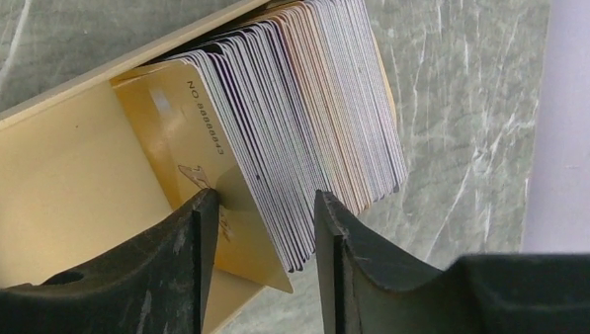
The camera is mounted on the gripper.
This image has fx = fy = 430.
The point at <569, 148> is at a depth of 15.9 inches.
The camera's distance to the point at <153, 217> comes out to 7.2 inches.
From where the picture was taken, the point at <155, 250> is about 3.6 inches away.
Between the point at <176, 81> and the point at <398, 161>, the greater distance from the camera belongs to the point at <398, 161>.
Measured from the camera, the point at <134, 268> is 3.2 inches away.
